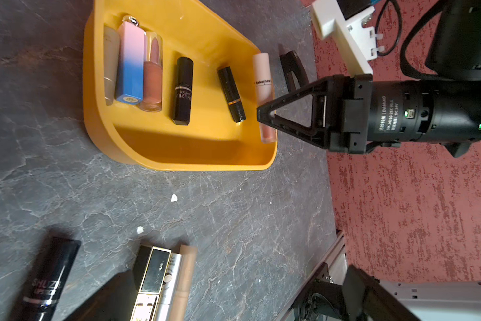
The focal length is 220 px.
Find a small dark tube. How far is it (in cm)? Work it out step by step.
Position in the image: (41, 295)
Endpoints: (24, 291), (56, 303)
Size in the image = √((56 - 24)² + (303 - 291)²) = 34 px
Actual size ≈ 2.4 cm
Depth = focal length · actual size / size in the image = 220 · 2.4 / 34 = 15.5 cm
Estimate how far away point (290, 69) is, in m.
0.53
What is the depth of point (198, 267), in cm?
27.8
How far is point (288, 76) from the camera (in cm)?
53.9
